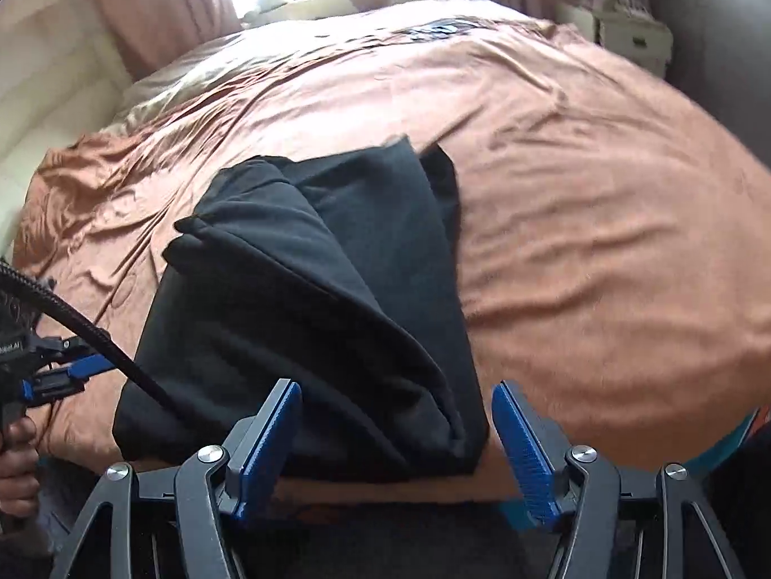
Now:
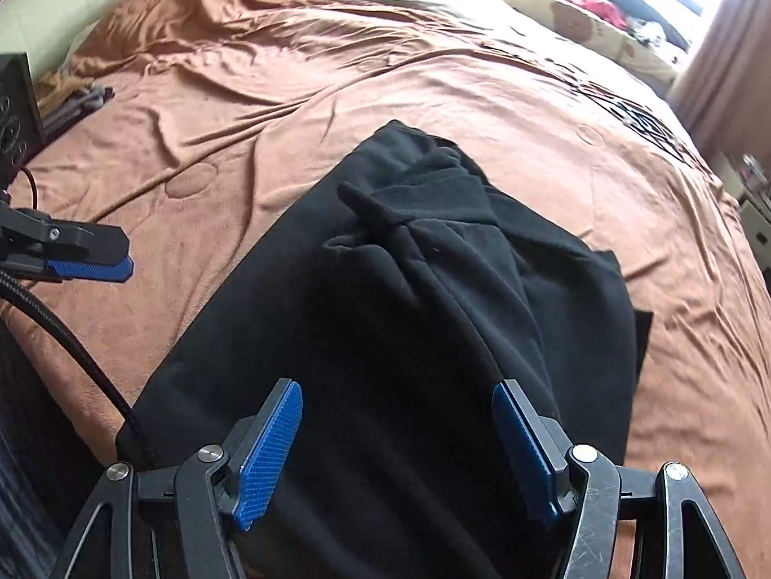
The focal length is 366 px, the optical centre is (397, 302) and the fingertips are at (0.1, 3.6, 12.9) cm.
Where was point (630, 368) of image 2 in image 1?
[427, 199]
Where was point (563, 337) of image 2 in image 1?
[360, 214]
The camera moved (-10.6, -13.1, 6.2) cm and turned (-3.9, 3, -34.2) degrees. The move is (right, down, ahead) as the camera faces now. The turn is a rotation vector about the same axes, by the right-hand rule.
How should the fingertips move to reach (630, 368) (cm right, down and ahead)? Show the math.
Match in image 1: (427, 199)
Lens distortion: too large to triangulate
Depth ≈ 23.3 cm
Right of the camera ≈ 17.7 cm
Down from the camera ≈ 5.1 cm
From the fingertips = (right, down, depth) − fingertips = (17.7, 5.1, 23.3) − (0.1, 3.6, 12.9) = (17.6, 1.5, 10.4) cm
Between the fingers? no
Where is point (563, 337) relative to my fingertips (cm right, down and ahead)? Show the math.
Match in image 1: (360, 214)
Lens distortion: small
Corrected for the turn = (360, 214) rotated by (3.9, -3, 34.2) degrees = (405, 177)
Shift in y = 177 − 337 = -160 px
Pixels from centre = 177 − 302 = -125 px
Depth = (focal length × move down − pixels from centre × move ahead) / shift = (366 × (-13.1) − (-125) × 6.2) / (-160) = (-4794.6 − (-775)) / (-160) = -4019.6 / (-160) = 25.1 cm
Right of the camera ≈ 12.3 cm
Down from the camera ≈ 2.6 cm
From the fingertips = (right, down, depth) − fingertips = (12.3, 2.6, 25.1) − (0.1, 3.6, 12.9) = (12.2, -1.0, 12.2) cm
Between the fingers? no
